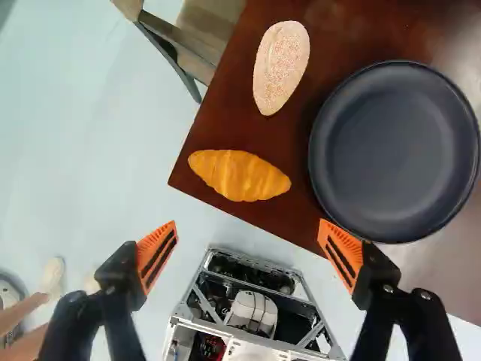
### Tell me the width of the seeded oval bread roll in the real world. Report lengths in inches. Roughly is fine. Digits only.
2

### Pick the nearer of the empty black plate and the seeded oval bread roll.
seeded oval bread roll

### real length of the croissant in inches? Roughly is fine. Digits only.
5

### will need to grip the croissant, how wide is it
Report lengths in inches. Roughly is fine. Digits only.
3

